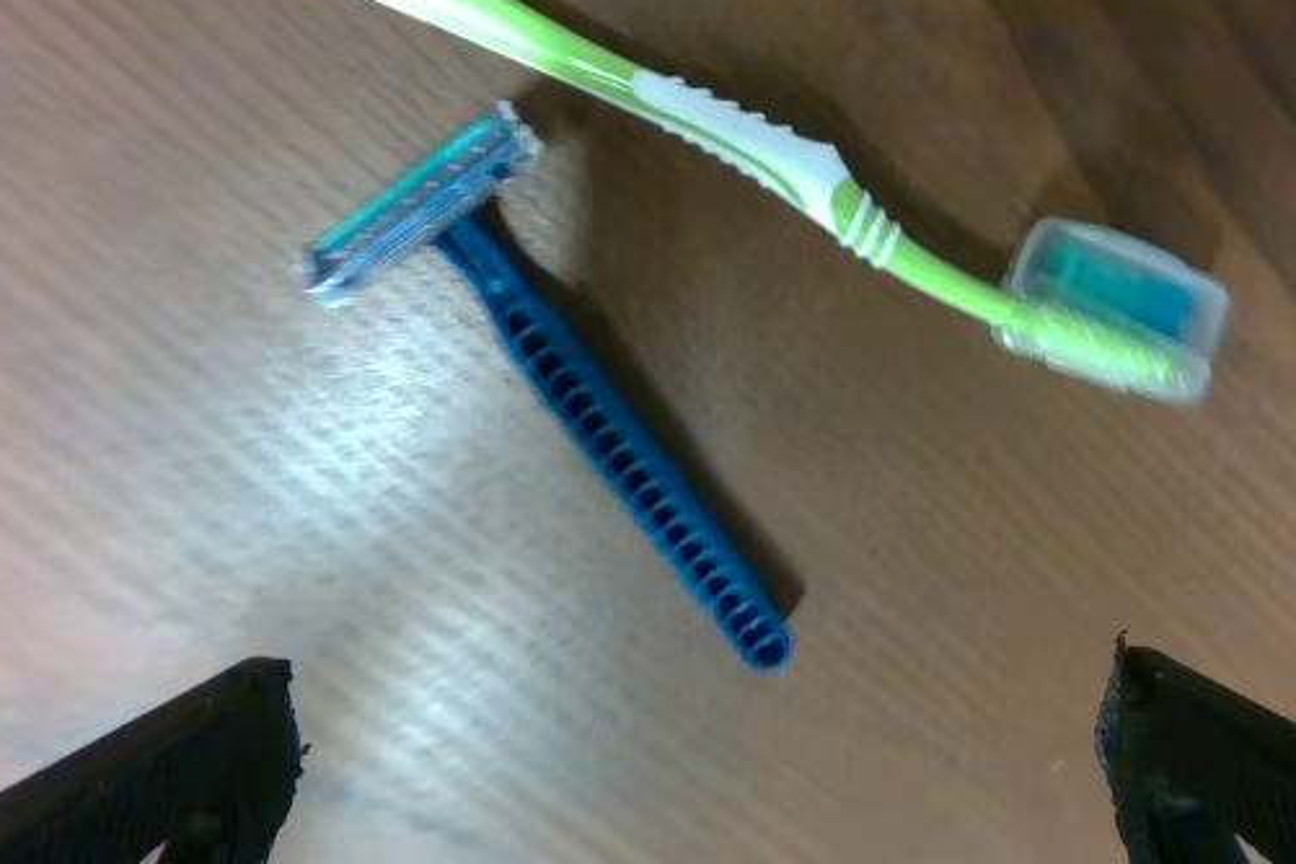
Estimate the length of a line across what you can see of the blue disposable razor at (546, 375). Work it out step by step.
Actual size ~ 11.5 cm
Opposite edges: (398, 182), (771, 669)
Apparent size = sqrt((771 - 398)**2 + (669 - 182)**2) = 613 px
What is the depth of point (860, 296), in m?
0.15
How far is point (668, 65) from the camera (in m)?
0.14
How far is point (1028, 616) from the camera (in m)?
0.18
